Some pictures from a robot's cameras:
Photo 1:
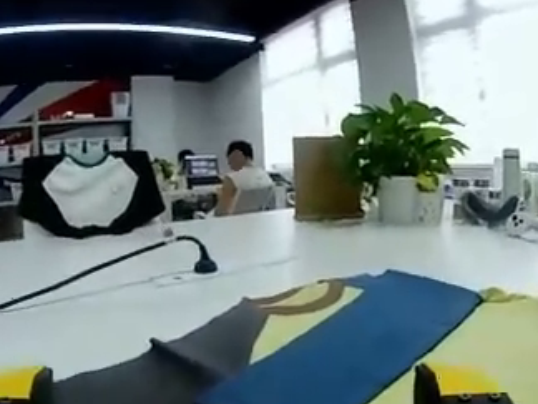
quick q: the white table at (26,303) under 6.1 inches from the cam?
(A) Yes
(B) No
B
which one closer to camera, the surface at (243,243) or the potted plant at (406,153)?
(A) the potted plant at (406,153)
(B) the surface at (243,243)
B
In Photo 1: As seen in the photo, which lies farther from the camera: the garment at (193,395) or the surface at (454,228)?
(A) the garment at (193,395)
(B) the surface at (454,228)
B
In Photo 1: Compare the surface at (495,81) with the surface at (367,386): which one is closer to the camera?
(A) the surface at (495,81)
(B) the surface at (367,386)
B
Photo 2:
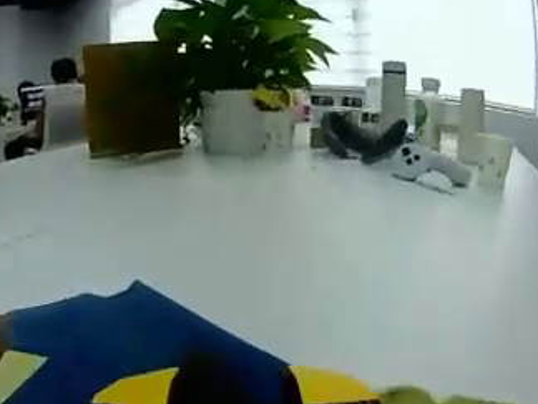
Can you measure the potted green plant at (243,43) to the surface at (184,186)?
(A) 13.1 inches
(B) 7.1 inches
A
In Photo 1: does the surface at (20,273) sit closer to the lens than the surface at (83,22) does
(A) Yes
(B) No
A
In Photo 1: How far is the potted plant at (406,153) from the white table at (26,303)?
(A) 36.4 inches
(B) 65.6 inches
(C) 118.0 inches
A
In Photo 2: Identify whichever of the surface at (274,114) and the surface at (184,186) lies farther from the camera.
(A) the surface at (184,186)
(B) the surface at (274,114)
B
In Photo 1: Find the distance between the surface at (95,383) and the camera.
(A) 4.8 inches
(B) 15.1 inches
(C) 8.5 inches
C
